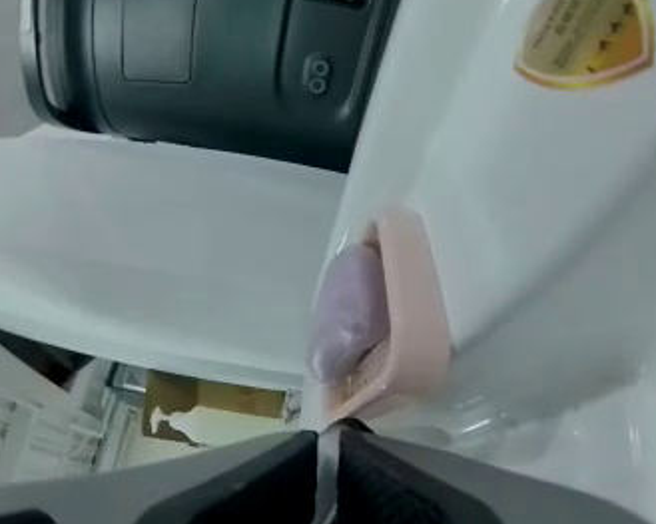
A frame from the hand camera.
* **pixel x=142, y=240 or pixel x=455, y=260 nearer camera:** Pixel x=455, y=260.
* **Euclidean pixel x=142, y=194–pixel x=451, y=52:** 36.8 cm.
* **greater camera distance (pixel x=451, y=52, pixel x=142, y=281):** Pixel x=142, y=281.
* **viewer distance to pixel x=541, y=283:** 6.9 cm.
* **depth at pixel x=473, y=347:** 10.7 cm.
* **pixel x=142, y=194 depth (from camera):** 34.2 cm.
* **estimated 3D distance, pixel x=541, y=283 to pixel x=142, y=281:** 34.1 cm.
* **pixel x=455, y=260 distance from pixel x=473, y=347:** 3.6 cm.
